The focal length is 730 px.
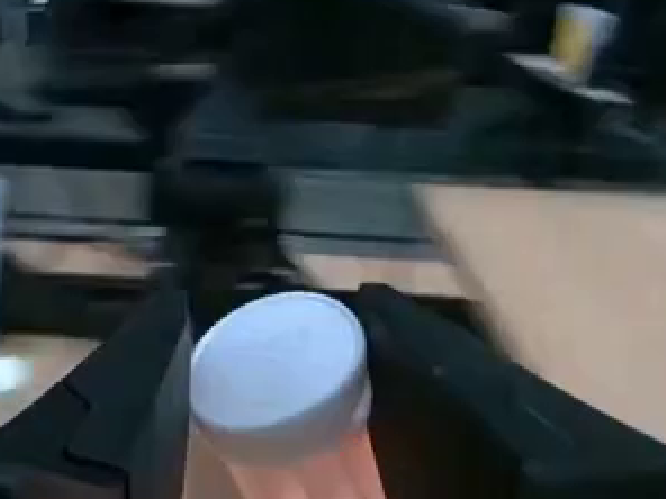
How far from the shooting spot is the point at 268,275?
56.3 cm

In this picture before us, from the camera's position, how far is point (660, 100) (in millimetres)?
2176

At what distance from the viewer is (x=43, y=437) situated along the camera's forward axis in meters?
0.06

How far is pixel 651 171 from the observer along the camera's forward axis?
3.18 m

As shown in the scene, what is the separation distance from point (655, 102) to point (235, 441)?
7.593 feet

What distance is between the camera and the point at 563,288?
1.230 ft

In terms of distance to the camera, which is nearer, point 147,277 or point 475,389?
point 475,389

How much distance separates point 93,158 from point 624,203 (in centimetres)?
61.0

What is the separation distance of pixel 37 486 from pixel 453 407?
1.78 inches

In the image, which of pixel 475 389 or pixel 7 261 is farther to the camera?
pixel 7 261

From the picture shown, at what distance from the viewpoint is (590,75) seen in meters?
2.27

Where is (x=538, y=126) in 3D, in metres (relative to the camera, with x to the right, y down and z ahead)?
(0.807, -0.499, 3.072)

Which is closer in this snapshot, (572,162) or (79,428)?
(79,428)

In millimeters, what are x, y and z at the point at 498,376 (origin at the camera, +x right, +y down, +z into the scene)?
(16, 13, 80)

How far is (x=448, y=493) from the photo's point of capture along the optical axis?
0.08m

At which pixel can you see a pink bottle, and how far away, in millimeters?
(282, 439), 92 millimeters

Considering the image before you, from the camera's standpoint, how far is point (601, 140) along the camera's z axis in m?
3.05

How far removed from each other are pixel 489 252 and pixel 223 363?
0.32 m
